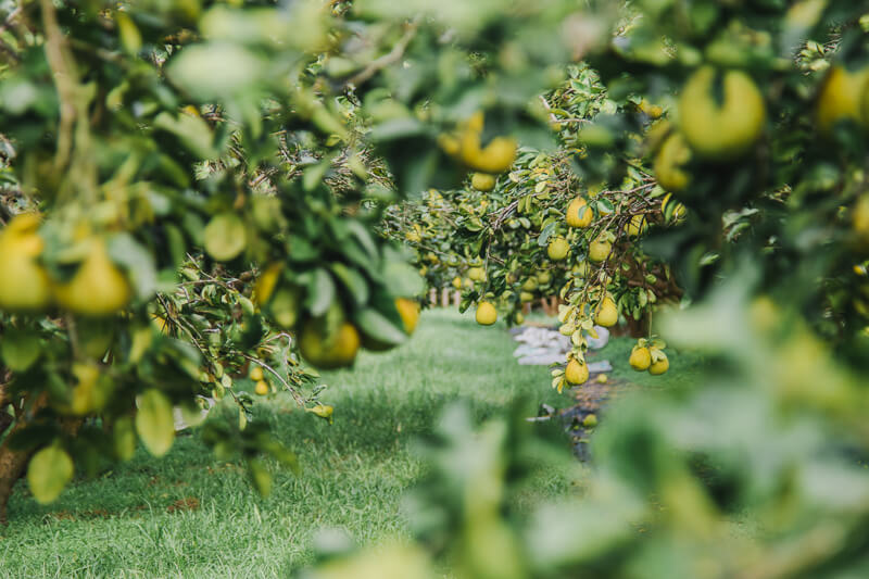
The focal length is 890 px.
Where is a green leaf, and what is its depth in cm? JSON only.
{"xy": [215, 70], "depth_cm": 81.1}
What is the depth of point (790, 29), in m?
0.866
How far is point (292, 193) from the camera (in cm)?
100.3
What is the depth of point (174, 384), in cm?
96.3
